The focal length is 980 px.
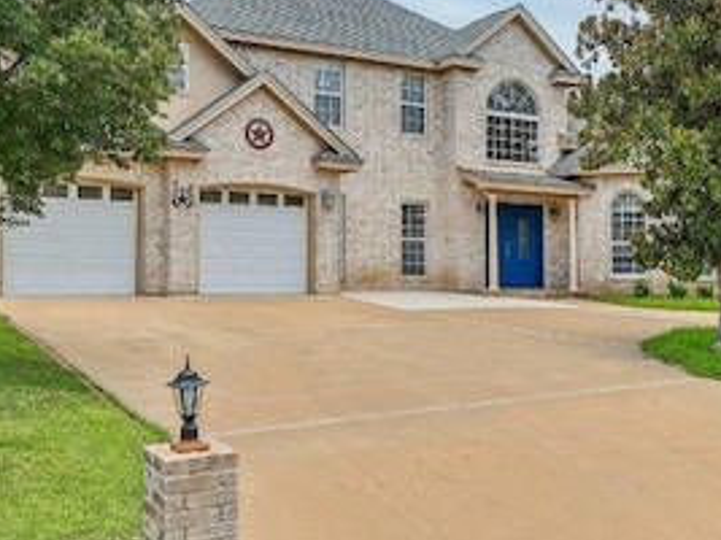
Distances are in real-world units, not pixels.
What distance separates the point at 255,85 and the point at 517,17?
302 inches

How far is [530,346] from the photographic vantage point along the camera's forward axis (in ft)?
44.4

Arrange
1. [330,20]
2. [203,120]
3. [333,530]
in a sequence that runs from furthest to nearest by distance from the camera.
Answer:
[330,20]
[203,120]
[333,530]

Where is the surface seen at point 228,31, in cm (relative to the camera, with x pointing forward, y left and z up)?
(2161, 297, 537)

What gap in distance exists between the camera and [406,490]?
7026 mm

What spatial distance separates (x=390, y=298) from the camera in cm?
2122

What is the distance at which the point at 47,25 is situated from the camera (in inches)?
395

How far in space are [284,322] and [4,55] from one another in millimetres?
6407

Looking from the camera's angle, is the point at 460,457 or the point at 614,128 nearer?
the point at 460,457

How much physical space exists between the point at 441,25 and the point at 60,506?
21638 millimetres

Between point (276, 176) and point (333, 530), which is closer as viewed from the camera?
point (333, 530)

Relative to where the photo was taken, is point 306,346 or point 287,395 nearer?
point 287,395

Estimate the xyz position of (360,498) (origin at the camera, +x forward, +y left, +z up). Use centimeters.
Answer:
(683, 0, -154)

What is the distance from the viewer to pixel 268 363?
457 inches

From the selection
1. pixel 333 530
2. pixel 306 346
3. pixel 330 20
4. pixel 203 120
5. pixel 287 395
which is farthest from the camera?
pixel 330 20

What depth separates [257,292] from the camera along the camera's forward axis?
21.4 meters

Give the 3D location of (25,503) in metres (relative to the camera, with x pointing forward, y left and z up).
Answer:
(6.22, 2.07, -1.43)

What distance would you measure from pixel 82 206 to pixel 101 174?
0.77 meters

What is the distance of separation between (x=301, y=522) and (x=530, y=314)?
40.9 feet

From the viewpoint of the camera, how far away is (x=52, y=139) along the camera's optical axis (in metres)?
10.2

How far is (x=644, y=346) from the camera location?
13.6 meters

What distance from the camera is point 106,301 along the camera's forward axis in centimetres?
1824

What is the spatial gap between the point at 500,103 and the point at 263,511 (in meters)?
19.7
